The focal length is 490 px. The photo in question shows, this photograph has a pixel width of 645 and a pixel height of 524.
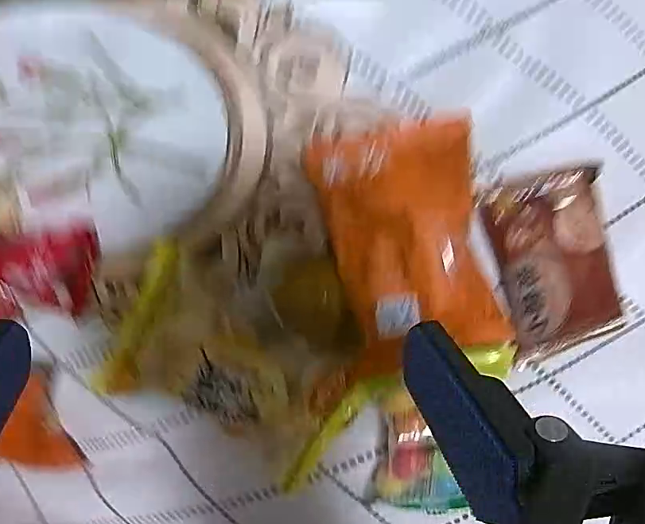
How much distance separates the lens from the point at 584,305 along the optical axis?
21.7cm

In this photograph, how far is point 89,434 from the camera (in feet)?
0.797

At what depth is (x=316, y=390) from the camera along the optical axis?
233 mm

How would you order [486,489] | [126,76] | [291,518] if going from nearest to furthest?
[486,489]
[126,76]
[291,518]

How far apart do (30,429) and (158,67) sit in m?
0.215

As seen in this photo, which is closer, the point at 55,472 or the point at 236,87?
the point at 236,87

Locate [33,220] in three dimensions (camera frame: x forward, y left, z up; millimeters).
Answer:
(218, 146, 18)

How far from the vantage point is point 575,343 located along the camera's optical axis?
220mm

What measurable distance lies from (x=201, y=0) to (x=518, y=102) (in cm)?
15.5

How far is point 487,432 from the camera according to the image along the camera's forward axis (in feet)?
0.271

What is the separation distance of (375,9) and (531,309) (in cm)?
15.6

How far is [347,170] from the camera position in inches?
8.39

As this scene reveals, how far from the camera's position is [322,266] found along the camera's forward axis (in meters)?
0.224

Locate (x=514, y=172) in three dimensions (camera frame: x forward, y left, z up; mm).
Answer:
(213, -90, 37)

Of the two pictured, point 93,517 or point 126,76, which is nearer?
point 126,76

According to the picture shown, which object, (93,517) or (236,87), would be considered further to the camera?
(93,517)

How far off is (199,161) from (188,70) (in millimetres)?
42

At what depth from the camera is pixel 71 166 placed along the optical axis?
212 millimetres

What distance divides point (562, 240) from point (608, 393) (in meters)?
0.088

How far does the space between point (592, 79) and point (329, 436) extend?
0.215m

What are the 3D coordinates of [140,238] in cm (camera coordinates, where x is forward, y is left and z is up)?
(22.0, 8.5, 1.0)

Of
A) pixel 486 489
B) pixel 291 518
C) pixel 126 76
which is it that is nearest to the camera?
pixel 486 489

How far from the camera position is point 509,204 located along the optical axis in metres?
0.215
